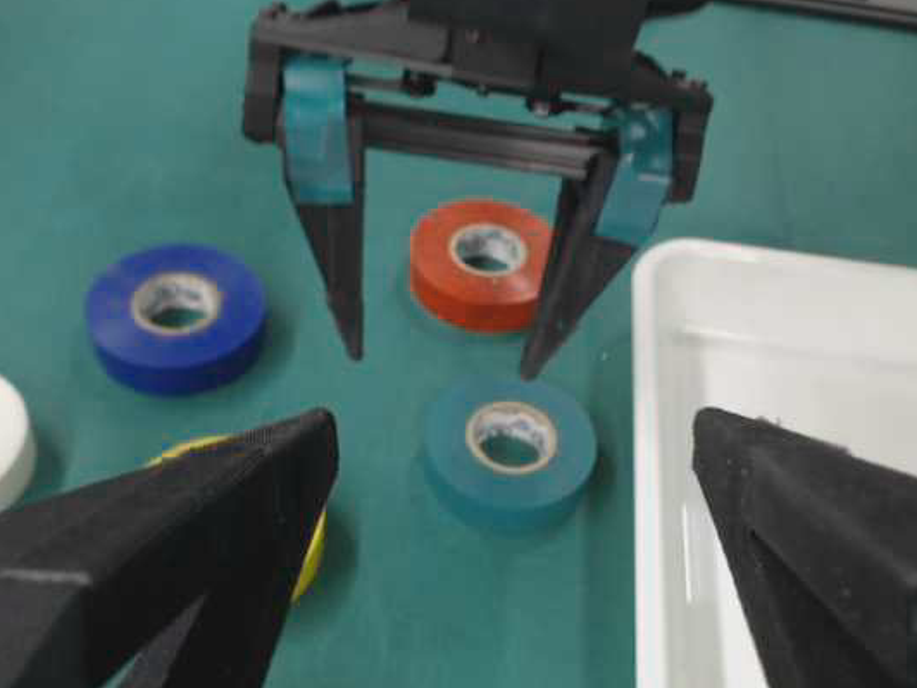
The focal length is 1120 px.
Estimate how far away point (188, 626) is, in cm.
12.4
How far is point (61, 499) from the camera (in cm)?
10.8
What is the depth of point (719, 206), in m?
0.586
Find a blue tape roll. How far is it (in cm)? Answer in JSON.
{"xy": [200, 356], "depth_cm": 44.3}
